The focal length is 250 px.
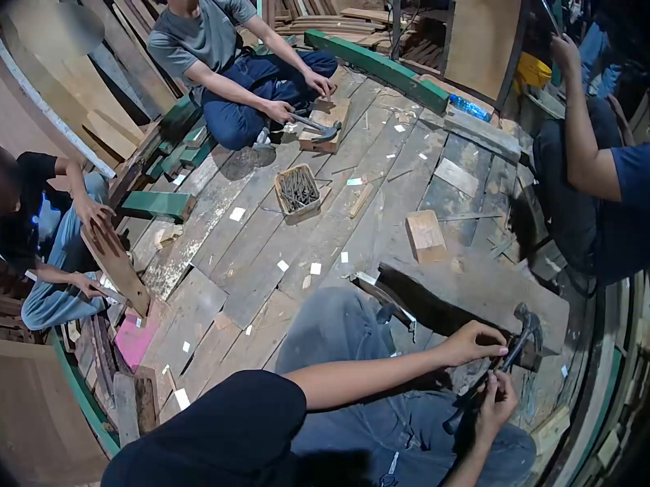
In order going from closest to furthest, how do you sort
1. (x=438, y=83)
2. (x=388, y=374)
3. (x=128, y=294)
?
1. (x=388, y=374)
2. (x=128, y=294)
3. (x=438, y=83)

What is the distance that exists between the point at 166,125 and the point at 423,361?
1.398 meters

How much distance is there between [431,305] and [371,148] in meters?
0.604

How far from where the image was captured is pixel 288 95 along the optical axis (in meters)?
0.931

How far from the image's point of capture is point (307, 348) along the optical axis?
38.9cm

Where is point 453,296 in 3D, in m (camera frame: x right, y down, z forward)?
(0.281, 0.116, 0.484)

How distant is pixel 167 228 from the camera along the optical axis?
845 mm

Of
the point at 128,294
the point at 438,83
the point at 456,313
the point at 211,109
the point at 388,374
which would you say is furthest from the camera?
the point at 438,83

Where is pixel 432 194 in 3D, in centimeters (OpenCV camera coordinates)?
(35.8, -16.1, 75.8)

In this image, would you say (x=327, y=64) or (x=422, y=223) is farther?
(x=327, y=64)

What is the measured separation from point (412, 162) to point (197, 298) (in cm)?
87.0

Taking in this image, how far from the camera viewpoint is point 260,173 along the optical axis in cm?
89.7

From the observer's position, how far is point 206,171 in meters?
0.968

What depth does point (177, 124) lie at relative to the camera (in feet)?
3.221

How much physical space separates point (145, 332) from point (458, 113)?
1506mm

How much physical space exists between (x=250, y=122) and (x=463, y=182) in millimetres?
791

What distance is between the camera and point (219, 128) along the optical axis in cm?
75.1

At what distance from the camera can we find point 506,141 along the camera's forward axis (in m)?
0.762

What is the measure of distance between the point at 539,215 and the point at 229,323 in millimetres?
1143

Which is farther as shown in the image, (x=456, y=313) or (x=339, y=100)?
(x=339, y=100)

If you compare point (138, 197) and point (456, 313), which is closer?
point (456, 313)

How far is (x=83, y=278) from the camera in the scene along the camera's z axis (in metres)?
0.571

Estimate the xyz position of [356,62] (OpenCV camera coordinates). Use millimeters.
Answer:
(191, -1002, 1109)
